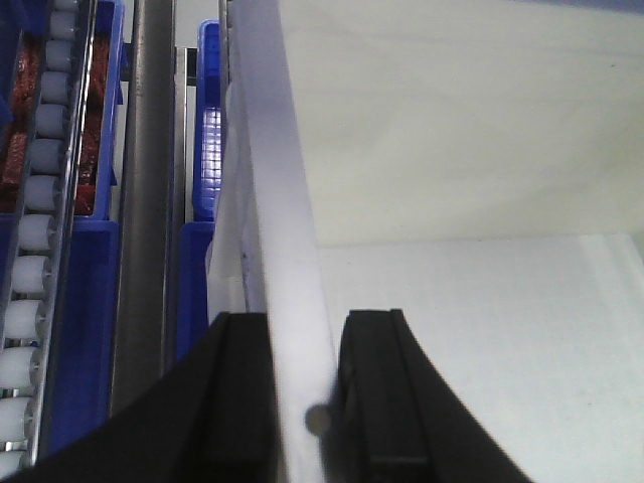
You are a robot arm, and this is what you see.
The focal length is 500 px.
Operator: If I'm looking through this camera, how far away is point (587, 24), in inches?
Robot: 9.6
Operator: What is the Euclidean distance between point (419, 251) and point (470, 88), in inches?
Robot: 6.7
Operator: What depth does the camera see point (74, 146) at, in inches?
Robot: 18.0
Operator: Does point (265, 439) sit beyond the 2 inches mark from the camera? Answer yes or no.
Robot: yes
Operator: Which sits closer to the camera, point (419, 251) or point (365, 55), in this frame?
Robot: point (365, 55)
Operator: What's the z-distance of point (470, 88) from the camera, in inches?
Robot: 9.4
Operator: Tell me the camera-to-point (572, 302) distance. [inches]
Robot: 15.7
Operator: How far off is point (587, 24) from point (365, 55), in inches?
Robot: 4.5
